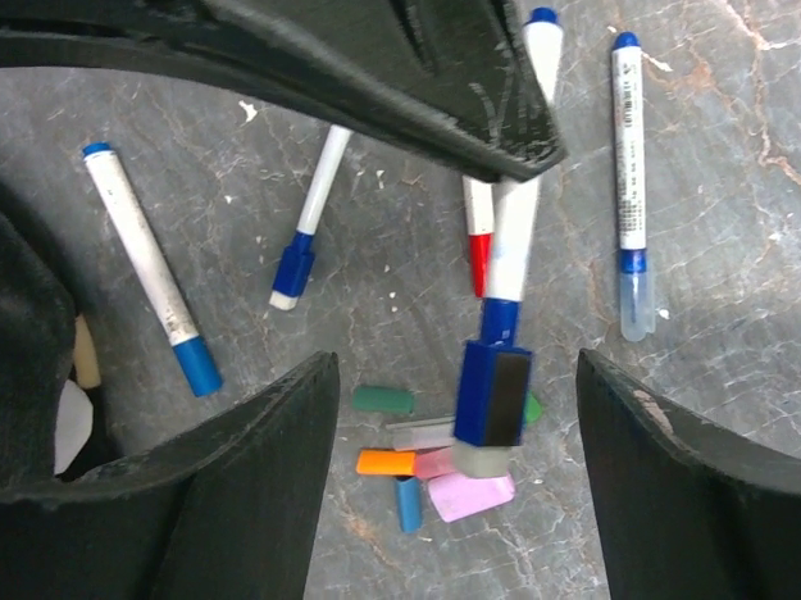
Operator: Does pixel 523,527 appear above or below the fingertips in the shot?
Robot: Pixel 523,527 appears below the fingertips in the shot.
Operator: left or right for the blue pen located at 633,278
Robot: Confirmed: right.
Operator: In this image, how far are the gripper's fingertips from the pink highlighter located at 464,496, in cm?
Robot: Distance is 15cm.
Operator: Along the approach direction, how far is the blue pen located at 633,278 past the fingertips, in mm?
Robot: About 83mm, forward only.
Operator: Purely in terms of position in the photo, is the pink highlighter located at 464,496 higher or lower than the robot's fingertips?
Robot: The pink highlighter located at 464,496 is lower in the photo.
